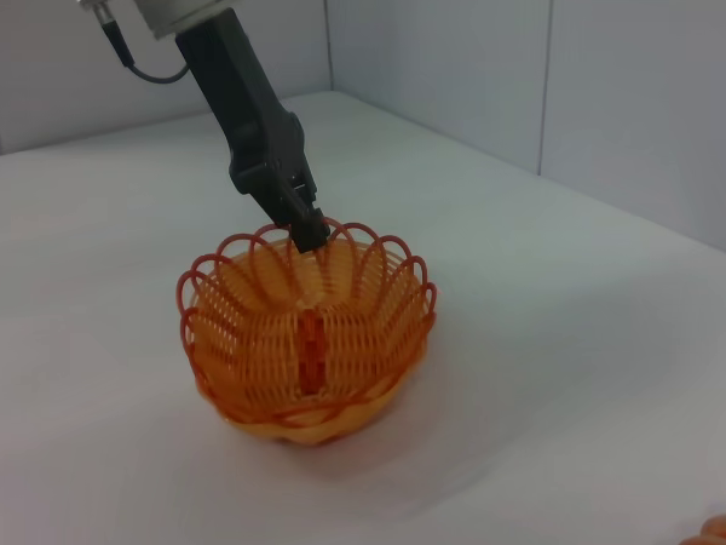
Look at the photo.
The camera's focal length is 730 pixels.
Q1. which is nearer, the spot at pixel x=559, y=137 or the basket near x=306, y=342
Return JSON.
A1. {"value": "basket near x=306, y=342"}

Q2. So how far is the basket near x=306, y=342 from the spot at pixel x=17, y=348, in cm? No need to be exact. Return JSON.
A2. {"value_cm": 20}

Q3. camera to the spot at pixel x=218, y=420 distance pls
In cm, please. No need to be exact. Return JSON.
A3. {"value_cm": 39}

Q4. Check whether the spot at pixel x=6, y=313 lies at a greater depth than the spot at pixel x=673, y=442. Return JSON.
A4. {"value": true}

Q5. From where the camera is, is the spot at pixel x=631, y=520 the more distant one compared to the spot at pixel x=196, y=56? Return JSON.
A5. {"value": false}

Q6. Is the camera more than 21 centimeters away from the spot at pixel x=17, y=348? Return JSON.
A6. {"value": true}

